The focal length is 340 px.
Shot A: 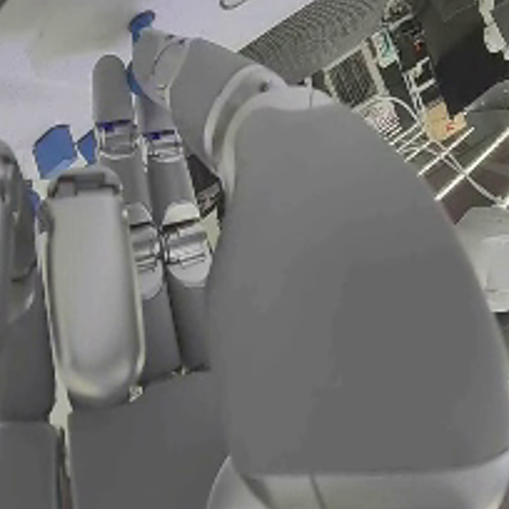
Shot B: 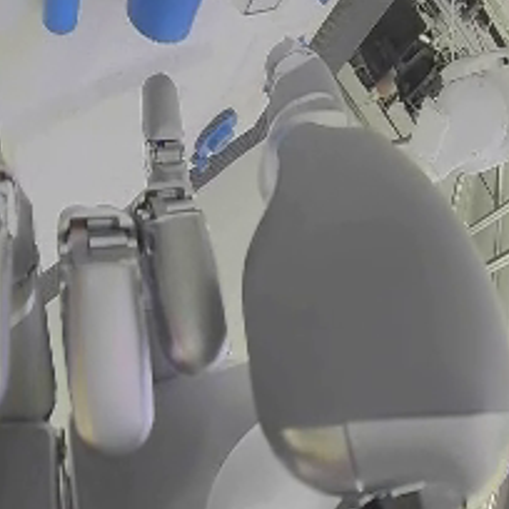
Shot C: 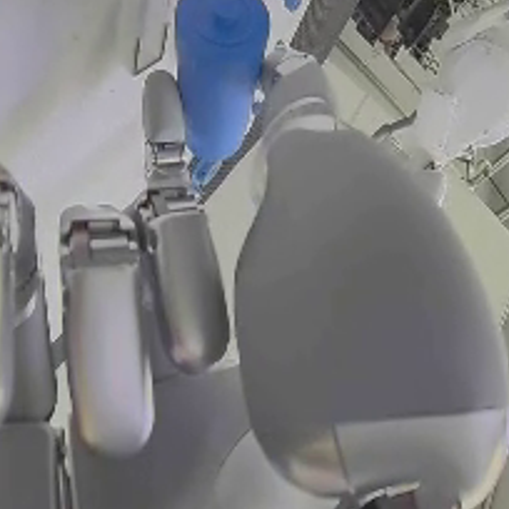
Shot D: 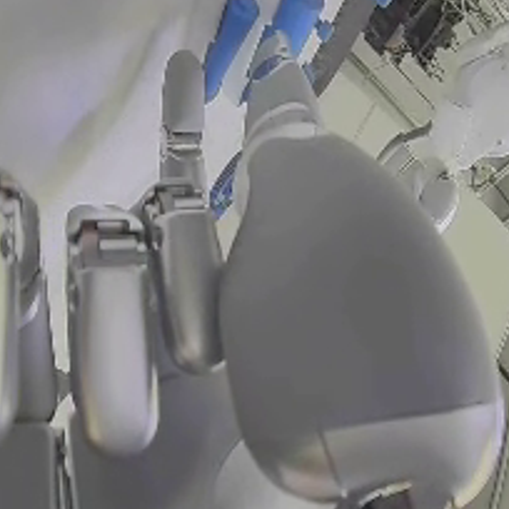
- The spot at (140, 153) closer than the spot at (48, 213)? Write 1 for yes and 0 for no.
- 0
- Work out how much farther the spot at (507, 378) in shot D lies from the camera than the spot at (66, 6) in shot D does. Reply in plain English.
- Depth-wise, the spot at (507, 378) in shot D exceeds the spot at (66, 6) in shot D by 184.4 centimetres.
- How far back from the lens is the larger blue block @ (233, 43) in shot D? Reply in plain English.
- Along the camera's viewing axis, the larger blue block @ (233, 43) in shot D is 11.3 centimetres out.
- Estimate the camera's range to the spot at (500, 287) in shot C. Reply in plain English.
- The camera sees the spot at (500, 287) in shot C at a depth of 123.8 centimetres.
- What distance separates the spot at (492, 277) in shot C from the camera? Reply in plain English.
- The picture puts the spot at (492, 277) in shot C at a depth of 122.9 centimetres.
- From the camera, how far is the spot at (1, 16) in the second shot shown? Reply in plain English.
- Measured from the camera, the spot at (1, 16) in the second shot shown is 8.8 centimetres away.
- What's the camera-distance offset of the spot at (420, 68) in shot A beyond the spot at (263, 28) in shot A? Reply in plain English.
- The distance from the camera to the spot at (420, 68) in shot A minus the distance to the spot at (263, 28) in shot A comes out to 248.5 centimetres.
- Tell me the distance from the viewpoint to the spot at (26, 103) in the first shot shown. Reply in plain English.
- Relative to the camera, the spot at (26, 103) in the first shot shown sits at a depth of 11.7 centimetres.
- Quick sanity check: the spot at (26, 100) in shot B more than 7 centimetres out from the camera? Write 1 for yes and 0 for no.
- 1
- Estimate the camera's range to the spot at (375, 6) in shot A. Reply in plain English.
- The range from the camera to the spot at (375, 6) in shot A is 35.1 centimetres.
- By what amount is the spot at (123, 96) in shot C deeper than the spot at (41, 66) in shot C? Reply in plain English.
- Seen from the camera, the spot at (123, 96) in shot C lies further off than the spot at (41, 66) in shot C by about 5.9 centimetres.
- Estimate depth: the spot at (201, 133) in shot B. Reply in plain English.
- The estimated depth of the spot at (201, 133) in shot B from the camera is 35.8 centimetres.
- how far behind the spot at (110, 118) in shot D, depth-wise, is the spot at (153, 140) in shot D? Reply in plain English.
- The depth gap between the spot at (110, 118) in shot D and the farther spot at (153, 140) in shot D is 4.3 centimetres.
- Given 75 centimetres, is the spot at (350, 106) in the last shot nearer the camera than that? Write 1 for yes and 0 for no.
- 0
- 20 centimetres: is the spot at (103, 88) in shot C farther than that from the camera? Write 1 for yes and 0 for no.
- 0
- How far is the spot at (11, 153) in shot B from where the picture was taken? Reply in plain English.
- The spot at (11, 153) in shot B sits 14.9 centimetres from the camera.
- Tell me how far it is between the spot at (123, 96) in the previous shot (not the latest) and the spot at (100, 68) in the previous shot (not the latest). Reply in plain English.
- The distance separating the spot at (123, 96) in the previous shot (not the latest) and the spot at (100, 68) in the previous shot (not the latest) is roughly 2.9 centimetres.
